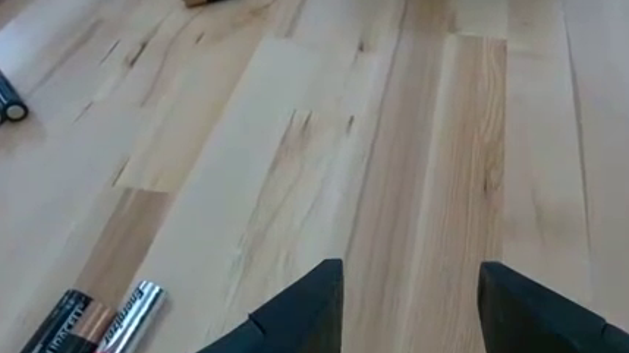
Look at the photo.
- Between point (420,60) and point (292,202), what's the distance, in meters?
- 0.144 meters
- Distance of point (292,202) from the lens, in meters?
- 0.257 meters
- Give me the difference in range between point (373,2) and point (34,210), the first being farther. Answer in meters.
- 0.107 meters
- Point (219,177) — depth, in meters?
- 0.273 meters
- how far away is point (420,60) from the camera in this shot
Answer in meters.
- 0.326 meters
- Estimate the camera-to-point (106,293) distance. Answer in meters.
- 0.232 meters
